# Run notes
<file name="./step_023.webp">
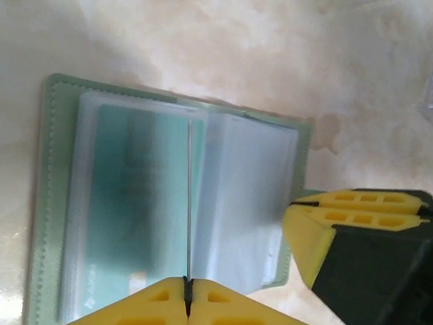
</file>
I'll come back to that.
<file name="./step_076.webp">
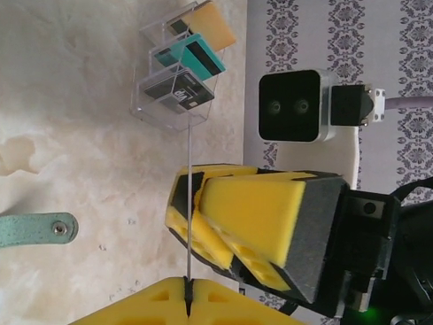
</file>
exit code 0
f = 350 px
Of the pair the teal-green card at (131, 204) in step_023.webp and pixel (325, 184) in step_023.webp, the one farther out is pixel (325, 184) in step_023.webp.
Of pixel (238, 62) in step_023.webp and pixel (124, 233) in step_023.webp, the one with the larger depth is pixel (238, 62) in step_023.webp.
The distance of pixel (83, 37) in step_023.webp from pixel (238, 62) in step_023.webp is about 83 mm.
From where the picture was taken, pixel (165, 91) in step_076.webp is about 376 mm away.
